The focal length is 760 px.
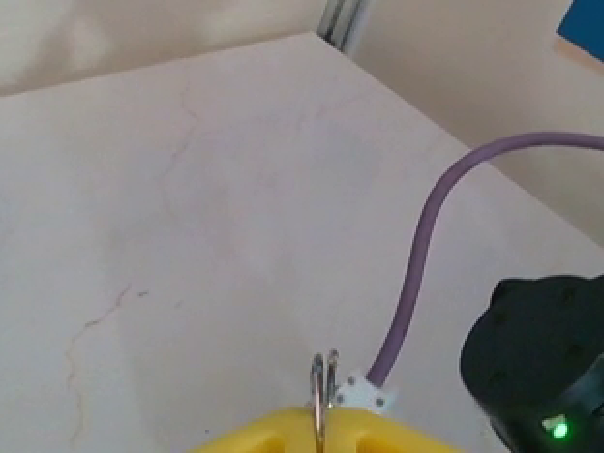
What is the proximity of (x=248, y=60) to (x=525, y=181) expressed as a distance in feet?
1.057

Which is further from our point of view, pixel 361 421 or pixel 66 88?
pixel 66 88

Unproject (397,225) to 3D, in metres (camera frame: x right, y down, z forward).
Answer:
(0.081, -0.002, 0.642)

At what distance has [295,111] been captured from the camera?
72.5 cm

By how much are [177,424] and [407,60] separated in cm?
55.8

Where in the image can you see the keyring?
[322,378]

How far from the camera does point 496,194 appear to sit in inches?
28.41

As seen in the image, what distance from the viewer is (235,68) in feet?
2.460

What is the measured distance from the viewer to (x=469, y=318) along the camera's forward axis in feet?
1.909

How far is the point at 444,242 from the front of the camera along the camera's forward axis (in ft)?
2.109

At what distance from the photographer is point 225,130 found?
2.183 ft

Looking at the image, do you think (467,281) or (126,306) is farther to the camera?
(467,281)

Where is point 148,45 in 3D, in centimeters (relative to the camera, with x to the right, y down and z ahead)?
(-14.5, -17.2, 71.1)

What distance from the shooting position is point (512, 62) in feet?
2.570

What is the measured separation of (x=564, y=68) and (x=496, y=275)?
251mm

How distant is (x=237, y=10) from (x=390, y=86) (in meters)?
0.219

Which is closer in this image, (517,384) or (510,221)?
(517,384)

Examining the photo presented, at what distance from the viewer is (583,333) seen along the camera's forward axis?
9.56 inches
